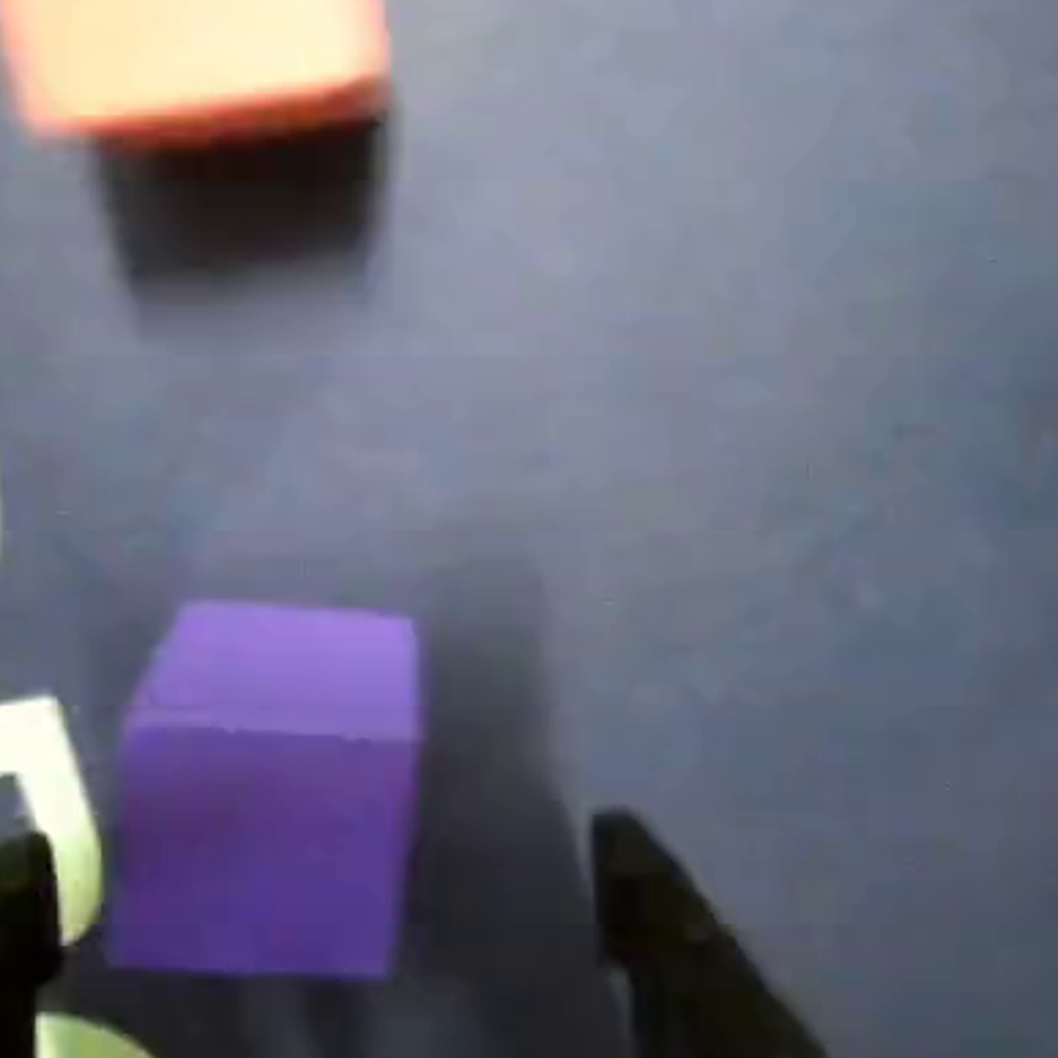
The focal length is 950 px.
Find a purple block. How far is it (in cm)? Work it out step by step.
Position in the image: (269, 785)
Edges: (118, 780), (412, 801)
Size in pixels = √((412 - 118)² + (801 - 780)²) = 295 px
True size ≈ 2.6 cm
Depth = focal length · true size / size in pixels = 950 · 2.6 / 295 = 8.4 cm
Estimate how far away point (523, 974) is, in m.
0.12
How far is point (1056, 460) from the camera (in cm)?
10.7
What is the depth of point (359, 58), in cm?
7.2
